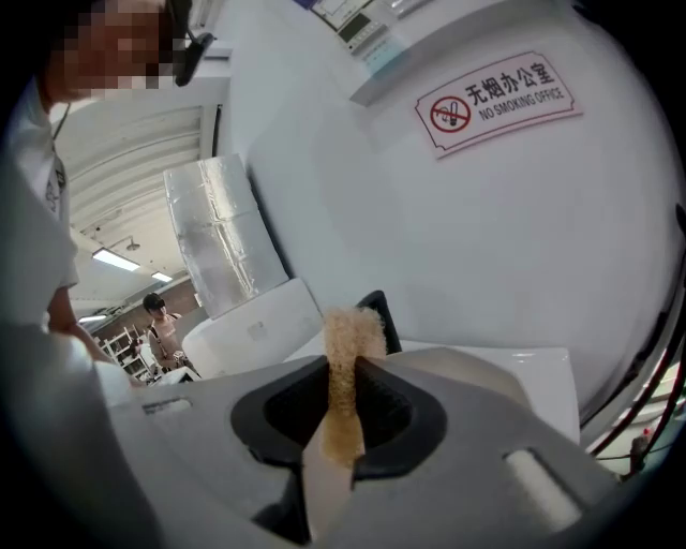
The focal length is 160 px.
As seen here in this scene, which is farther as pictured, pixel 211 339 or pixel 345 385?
pixel 211 339

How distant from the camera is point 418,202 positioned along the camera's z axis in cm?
26.4

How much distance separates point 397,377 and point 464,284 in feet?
0.88

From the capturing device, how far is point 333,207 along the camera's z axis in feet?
1.34

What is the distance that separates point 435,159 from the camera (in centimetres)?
21.2

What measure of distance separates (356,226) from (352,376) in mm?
341

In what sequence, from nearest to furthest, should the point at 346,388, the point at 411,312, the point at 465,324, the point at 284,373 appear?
the point at 284,373
the point at 346,388
the point at 465,324
the point at 411,312

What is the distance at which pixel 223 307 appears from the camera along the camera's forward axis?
0.51 m

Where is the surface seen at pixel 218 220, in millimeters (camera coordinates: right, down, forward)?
(-509, -217, 537)

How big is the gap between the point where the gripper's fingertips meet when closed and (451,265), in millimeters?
265

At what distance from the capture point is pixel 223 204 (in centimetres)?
55.4

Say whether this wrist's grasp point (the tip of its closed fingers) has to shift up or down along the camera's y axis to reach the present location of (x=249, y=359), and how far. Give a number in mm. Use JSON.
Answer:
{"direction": "down", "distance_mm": 239}

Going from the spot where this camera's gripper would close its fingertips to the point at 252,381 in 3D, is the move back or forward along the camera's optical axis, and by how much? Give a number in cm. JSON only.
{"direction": "back", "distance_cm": 4.6}

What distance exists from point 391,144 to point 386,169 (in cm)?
5.0

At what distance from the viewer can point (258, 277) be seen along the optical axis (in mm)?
614

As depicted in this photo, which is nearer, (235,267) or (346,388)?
(346,388)

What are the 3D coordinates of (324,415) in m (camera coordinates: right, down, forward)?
(-0.014, 0.100, 0.092)

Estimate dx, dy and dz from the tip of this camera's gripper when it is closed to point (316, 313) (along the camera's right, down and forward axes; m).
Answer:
(-0.111, 0.115, 0.563)

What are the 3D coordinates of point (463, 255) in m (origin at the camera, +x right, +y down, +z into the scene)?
(0.207, -0.032, 0.243)

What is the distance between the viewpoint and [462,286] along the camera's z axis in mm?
261

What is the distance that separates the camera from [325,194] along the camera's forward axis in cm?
40.8

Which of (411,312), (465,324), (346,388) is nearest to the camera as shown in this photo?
(346,388)

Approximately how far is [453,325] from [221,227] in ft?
2.69

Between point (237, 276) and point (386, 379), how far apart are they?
0.66 metres

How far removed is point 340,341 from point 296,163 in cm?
53.0

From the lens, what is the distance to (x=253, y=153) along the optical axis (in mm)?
587
